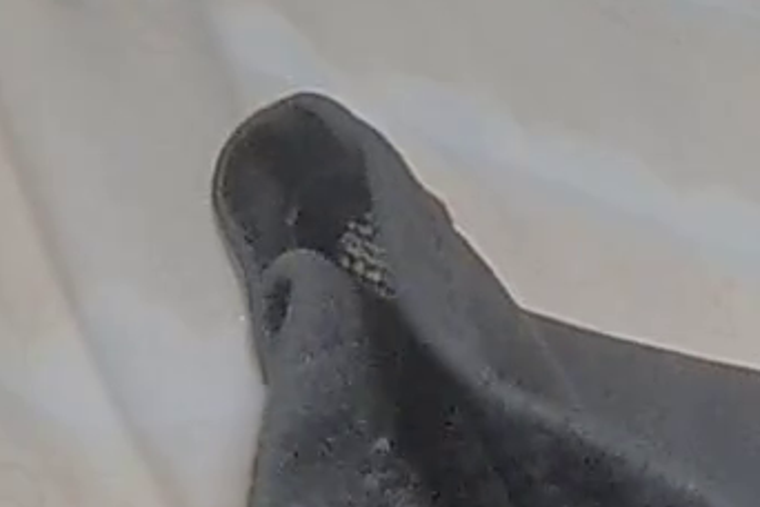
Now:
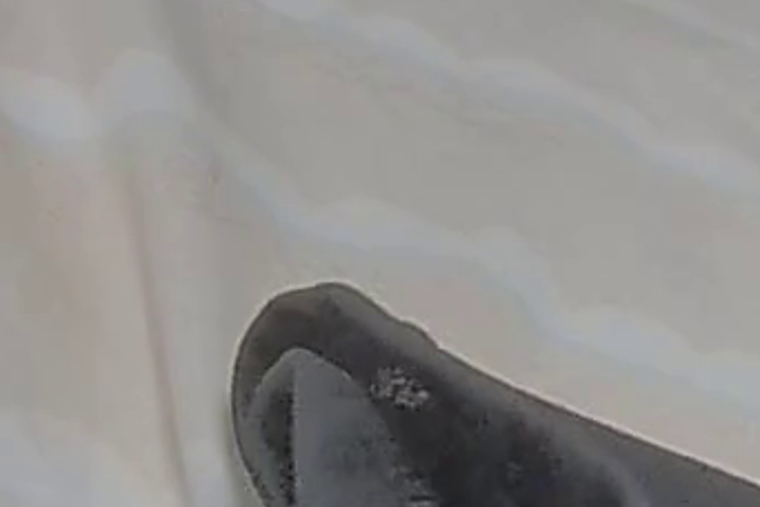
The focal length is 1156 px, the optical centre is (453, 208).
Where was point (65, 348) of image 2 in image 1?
out of view
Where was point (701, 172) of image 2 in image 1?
out of view
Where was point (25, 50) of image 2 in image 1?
out of view
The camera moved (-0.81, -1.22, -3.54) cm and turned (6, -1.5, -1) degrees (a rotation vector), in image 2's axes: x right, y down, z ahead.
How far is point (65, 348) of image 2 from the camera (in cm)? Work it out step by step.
Same point in image 1: out of view, so can't triangulate
Estimated depth ≈ 16.7 cm
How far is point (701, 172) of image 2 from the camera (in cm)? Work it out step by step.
Same point in image 1: out of view, so can't triangulate
Estimated depth ≈ 28.5 cm
